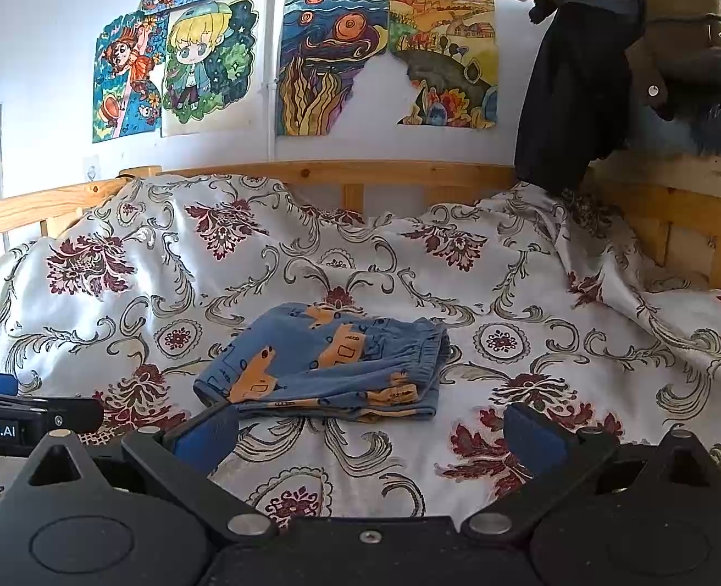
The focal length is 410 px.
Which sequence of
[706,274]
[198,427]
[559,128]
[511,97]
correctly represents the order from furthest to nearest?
[511,97], [559,128], [706,274], [198,427]

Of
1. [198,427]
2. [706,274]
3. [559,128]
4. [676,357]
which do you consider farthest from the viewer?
[559,128]

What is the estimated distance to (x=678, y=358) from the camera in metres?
0.288

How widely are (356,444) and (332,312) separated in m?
0.189

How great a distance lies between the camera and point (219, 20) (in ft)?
2.714

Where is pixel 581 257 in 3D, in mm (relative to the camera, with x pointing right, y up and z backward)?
(319, 54, -536)

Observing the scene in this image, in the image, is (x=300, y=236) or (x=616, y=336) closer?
(x=616, y=336)

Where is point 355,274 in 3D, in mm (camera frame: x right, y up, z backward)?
(-7, 27, -585)

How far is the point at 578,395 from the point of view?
31.3cm

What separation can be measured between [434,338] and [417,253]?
277 millimetres

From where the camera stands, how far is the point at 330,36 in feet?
2.747

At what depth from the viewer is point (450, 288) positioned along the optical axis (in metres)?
0.585

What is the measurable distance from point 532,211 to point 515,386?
0.396m

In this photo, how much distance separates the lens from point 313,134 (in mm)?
910

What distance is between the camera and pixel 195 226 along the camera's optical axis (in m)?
0.639

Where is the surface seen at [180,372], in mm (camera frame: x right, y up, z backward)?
(-189, -82, -399)

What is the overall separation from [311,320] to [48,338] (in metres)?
0.314

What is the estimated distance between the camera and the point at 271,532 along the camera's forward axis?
0.053 m

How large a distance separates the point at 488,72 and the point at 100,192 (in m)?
0.924

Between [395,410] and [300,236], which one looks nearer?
[395,410]

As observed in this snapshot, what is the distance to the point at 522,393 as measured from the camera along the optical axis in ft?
1.067

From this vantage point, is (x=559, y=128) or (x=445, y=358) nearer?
(x=445, y=358)

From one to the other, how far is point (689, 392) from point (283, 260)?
1.755ft
